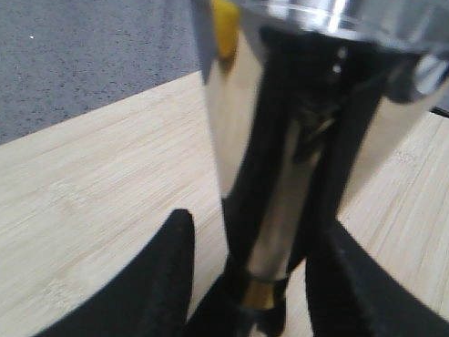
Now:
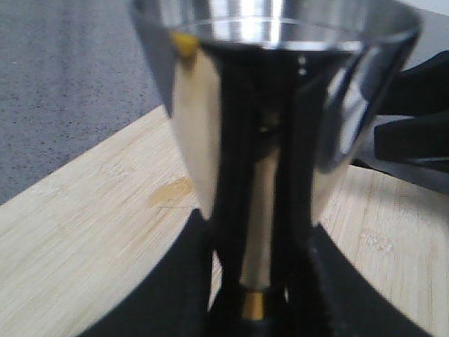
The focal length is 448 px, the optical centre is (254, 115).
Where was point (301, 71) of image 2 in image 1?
moved
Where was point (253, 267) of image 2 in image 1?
on the gripper
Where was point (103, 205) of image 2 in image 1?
[202, 114]
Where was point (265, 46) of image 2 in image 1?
moved
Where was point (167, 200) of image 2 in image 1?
hidden
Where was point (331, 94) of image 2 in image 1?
moved
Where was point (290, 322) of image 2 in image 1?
on the gripper
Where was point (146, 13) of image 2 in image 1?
moved
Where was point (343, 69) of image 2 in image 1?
moved
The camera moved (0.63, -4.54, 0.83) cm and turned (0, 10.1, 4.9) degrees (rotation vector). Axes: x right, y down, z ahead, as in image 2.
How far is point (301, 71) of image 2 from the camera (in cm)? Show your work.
Same point in image 1: it moved, so can't triangulate
Estimated depth ≈ 5.7 cm
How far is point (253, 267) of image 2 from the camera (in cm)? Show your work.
Same point in image 1: it moves with the camera, so can't triangulate
Estimated depth ≈ 8.3 cm
